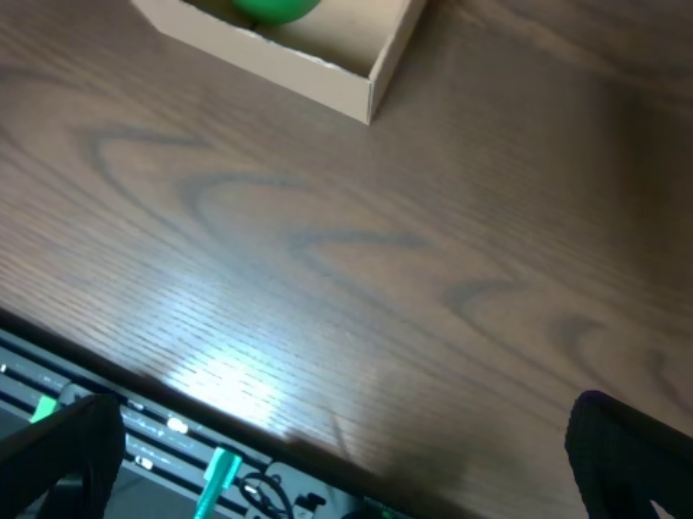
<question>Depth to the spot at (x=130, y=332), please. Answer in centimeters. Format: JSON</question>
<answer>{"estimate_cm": 39.0}</answer>
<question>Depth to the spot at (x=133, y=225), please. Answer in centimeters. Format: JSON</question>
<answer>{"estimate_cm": 38.7}</answer>
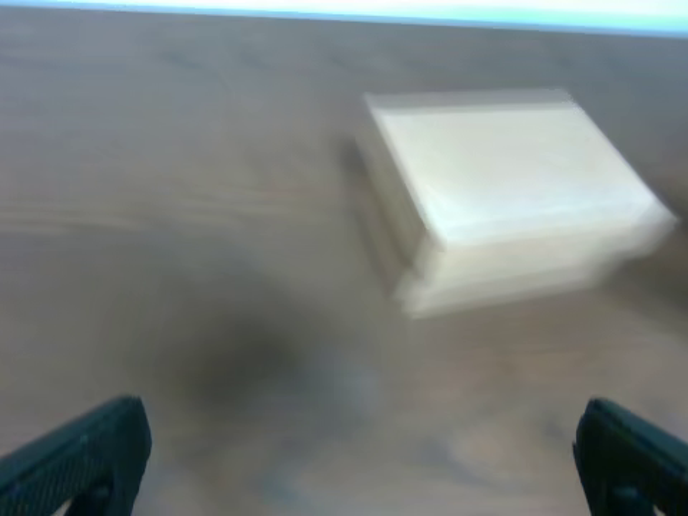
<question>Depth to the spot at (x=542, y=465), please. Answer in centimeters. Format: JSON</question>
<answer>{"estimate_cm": 32.2}</answer>
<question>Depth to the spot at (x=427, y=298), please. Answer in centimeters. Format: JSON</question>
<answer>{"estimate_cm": 36.8}</answer>
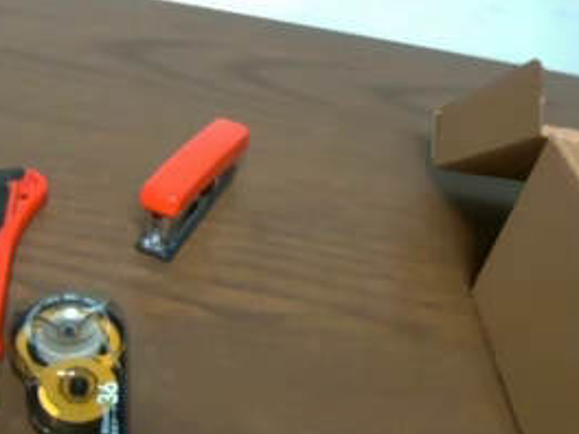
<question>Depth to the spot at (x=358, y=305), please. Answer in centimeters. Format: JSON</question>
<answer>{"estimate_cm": 35.4}</answer>
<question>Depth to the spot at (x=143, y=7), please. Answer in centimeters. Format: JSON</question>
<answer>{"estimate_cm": 57.5}</answer>
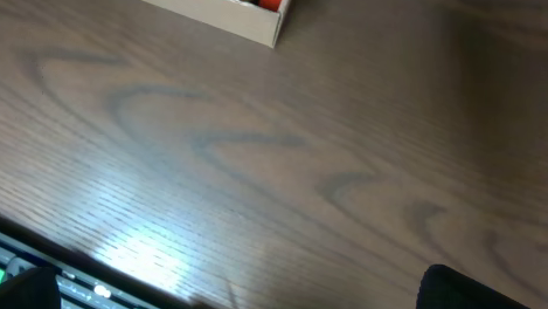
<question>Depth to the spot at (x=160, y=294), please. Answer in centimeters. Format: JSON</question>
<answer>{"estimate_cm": 37.9}</answer>
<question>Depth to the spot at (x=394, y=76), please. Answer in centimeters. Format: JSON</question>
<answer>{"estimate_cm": 39.1}</answer>
